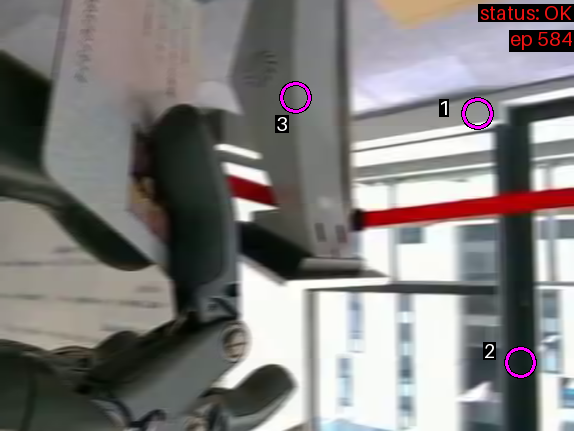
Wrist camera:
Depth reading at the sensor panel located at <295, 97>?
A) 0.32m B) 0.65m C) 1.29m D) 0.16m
C
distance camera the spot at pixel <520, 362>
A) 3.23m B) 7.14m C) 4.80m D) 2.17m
A
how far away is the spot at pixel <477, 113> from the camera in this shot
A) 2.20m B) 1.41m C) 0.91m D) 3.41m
D
